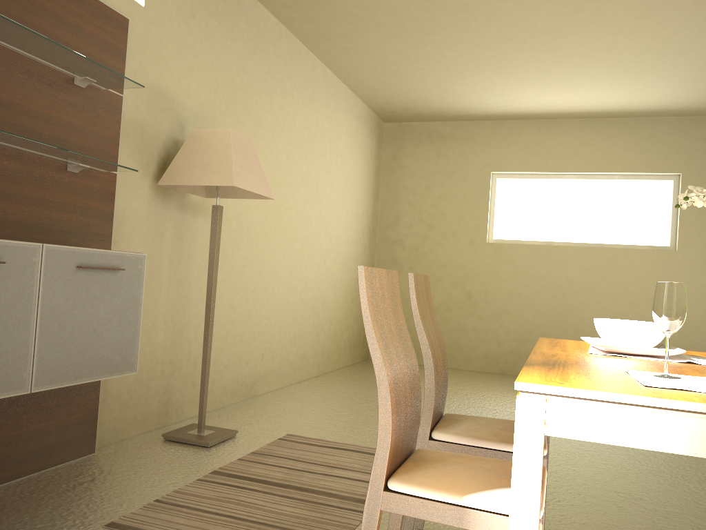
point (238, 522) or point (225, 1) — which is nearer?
point (238, 522)

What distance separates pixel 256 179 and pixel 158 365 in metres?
1.25

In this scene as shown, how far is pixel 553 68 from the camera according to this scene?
5491 mm

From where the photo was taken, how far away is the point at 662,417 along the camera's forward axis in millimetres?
1180

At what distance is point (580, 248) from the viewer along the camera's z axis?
6.92 m

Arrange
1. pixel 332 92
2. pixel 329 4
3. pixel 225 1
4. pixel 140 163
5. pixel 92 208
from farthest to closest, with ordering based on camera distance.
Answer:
pixel 332 92 > pixel 329 4 > pixel 225 1 > pixel 140 163 > pixel 92 208

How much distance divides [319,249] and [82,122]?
3211mm

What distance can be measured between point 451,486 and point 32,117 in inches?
91.3

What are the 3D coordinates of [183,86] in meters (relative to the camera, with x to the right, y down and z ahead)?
(-1.04, -1.09, 3.73)

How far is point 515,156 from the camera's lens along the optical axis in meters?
7.20

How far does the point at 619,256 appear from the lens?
6.78m

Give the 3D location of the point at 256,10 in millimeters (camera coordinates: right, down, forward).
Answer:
(-716, -1878, 4518)

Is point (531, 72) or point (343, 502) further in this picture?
point (531, 72)

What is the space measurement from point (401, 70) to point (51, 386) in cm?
443

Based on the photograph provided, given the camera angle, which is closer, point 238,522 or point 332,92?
point 238,522

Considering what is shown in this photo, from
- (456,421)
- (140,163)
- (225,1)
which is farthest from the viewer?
(225,1)

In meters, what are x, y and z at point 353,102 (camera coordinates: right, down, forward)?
(0.00, -1.76, 6.61)

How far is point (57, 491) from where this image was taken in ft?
8.49

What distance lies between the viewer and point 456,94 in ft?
21.0

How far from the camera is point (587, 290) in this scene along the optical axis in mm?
6872

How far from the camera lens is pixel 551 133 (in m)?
7.08

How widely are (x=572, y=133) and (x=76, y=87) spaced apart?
566 cm

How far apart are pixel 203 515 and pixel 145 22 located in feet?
8.45
